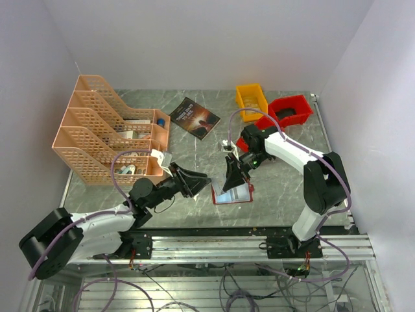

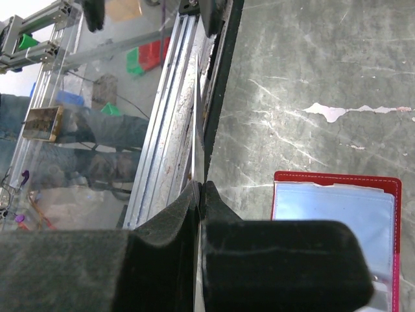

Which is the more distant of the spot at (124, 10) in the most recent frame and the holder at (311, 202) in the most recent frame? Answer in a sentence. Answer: I'd go with the spot at (124, 10) in the most recent frame.
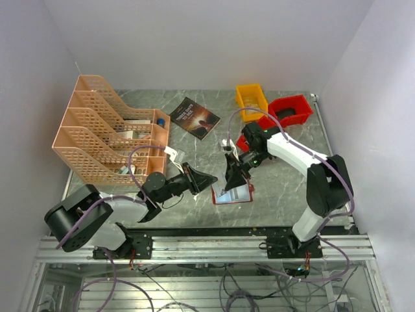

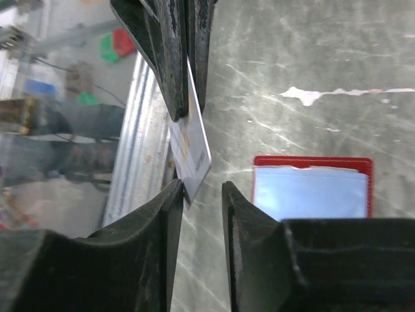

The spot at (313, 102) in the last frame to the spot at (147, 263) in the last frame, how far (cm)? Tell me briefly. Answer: 22.0 cm or so.
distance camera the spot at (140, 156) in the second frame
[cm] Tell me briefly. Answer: 37.7 cm from the camera.
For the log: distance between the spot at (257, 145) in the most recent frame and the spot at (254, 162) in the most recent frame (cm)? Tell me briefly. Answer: Straight line: 2.0 cm.
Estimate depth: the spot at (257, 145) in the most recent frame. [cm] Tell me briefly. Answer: Somewhere near 26.8 cm.
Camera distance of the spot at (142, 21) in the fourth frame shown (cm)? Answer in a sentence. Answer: The spot at (142, 21) in the fourth frame shown sits about 12.4 cm away.
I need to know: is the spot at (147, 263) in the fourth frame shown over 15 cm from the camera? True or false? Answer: False.
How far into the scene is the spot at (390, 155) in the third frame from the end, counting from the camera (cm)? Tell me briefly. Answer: Around 21.3 cm.
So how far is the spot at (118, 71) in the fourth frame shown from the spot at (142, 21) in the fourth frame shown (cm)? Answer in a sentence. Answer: I get 31.9 cm.
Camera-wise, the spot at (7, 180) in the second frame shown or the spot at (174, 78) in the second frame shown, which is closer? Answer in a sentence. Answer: The spot at (174, 78) in the second frame shown is nearer.
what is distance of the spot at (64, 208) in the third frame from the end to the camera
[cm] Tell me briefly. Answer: Estimated at 47.5 cm.
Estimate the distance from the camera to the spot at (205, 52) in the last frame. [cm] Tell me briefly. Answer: Approximately 9.8 cm.
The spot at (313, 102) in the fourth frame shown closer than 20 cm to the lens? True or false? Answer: False.
